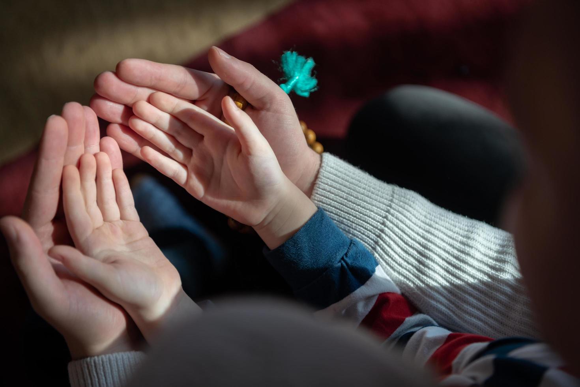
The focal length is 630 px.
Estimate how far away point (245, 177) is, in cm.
44.1
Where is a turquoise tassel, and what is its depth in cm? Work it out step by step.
Pixel: (298, 74)
Endpoints: (289, 51), (306, 96)
Size in pixels = sqrt((306 - 289)^2 + (96 - 51)^2) = 48 px
Physical size ≈ 3.8 cm
Distance from the camera = focal length * physical size / size in pixels = 630 * 3.8 / 48 = 49.9 cm
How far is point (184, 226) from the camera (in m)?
0.555
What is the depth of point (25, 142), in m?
0.618
